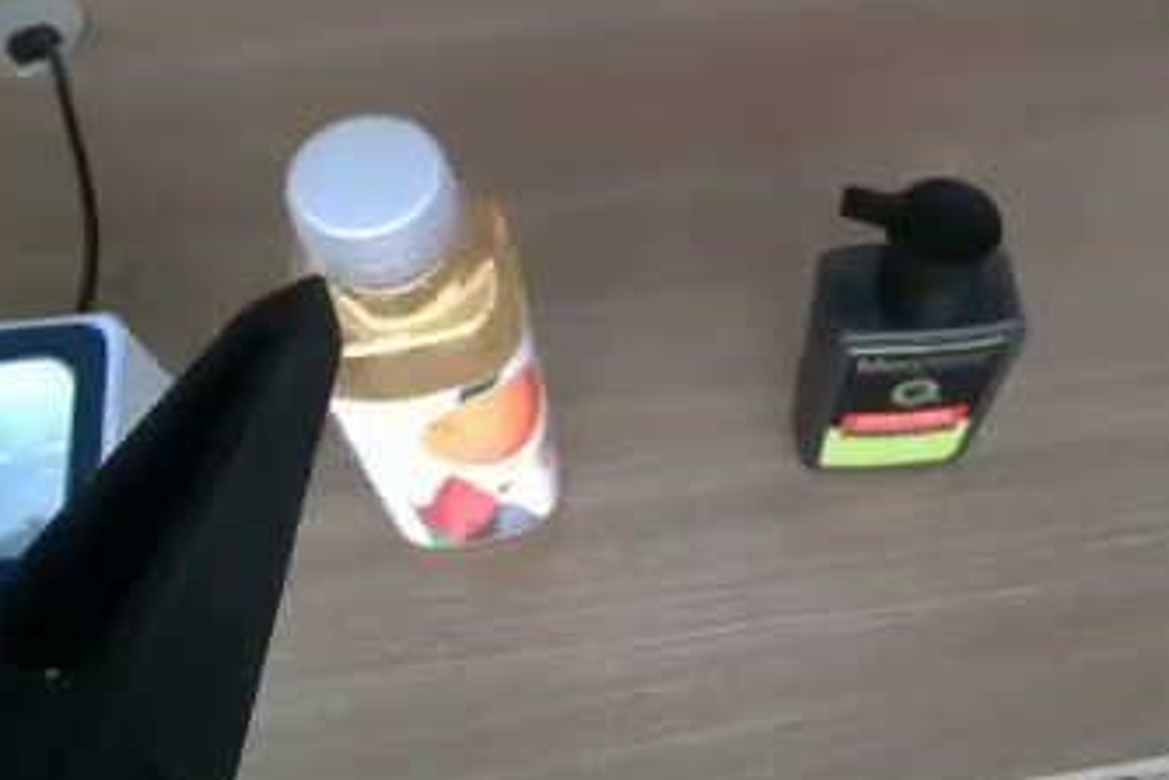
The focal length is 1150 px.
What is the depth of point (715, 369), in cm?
46.3
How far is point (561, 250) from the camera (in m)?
0.48
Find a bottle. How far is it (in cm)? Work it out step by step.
Pixel: (873, 337)
Edges: (810, 323), (1023, 323)
Size in pixels = 1023 − 810 = 213 px
Real size ≈ 6.8 cm
Depth = focal length × real size ÷ size in pixels = 1150 × 6.8 ÷ 213 = 36.7 cm
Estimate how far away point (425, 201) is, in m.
0.29
